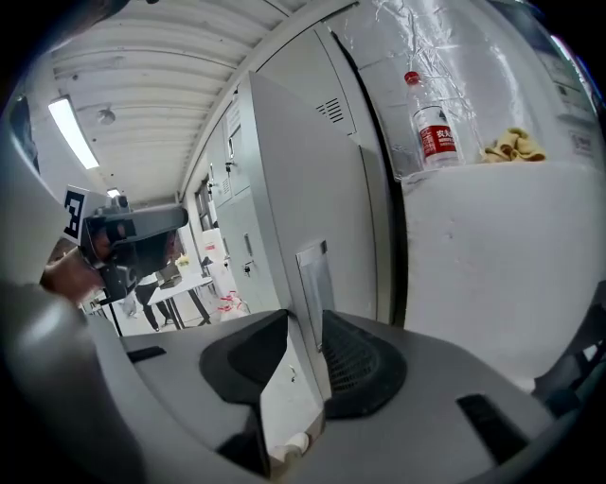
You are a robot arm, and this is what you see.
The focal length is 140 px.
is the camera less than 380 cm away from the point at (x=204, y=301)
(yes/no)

yes

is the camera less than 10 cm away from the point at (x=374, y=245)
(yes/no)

no

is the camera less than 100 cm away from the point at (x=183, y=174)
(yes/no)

no

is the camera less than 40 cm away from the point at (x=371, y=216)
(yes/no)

yes

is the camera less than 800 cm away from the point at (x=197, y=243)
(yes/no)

yes

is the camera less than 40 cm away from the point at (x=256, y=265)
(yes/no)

no

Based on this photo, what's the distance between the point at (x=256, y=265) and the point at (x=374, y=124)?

65.6 cm

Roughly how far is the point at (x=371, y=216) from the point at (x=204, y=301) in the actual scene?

357.0 cm

